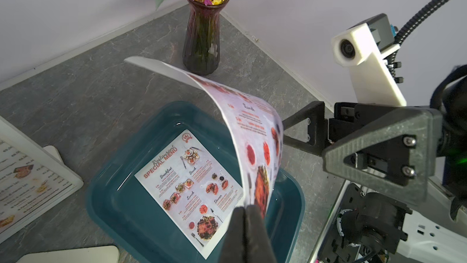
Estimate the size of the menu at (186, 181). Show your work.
Physical size ~ 19.4 cm
Edge pixels: (160, 152), (223, 222)
Size in pixels = sqrt((223 - 160)**2 + (222 - 152)**2) = 94 px
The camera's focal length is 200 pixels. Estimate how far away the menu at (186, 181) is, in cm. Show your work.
Distance from the camera = focal length * physical size / size in pixels = 200 * 19.4 / 94 = 41.3 cm
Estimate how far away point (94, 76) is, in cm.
49.3
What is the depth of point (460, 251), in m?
0.296
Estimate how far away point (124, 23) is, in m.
0.591
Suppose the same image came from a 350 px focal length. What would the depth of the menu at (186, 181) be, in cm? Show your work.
Distance from the camera = focal length * physical size / size in pixels = 350 * 19.4 / 94 = 72.2 cm
